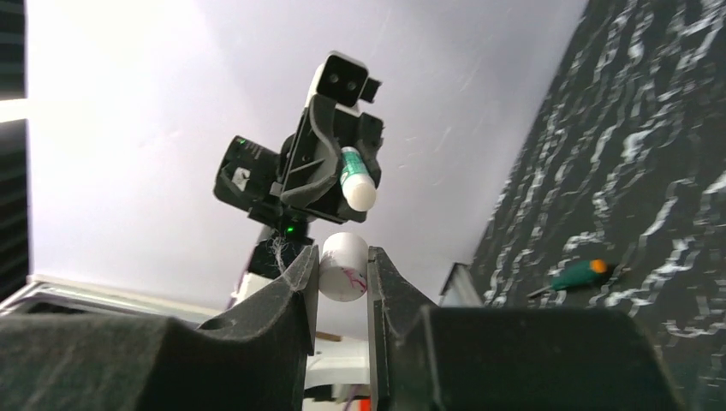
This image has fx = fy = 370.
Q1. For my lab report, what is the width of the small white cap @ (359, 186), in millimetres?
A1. About 18mm, judging by the image.

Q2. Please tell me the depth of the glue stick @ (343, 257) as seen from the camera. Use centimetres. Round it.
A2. Looks like 14cm.

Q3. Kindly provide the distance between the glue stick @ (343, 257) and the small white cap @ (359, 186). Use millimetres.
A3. Estimated: 74mm.

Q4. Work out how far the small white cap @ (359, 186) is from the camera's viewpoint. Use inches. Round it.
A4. Approximately 8in.

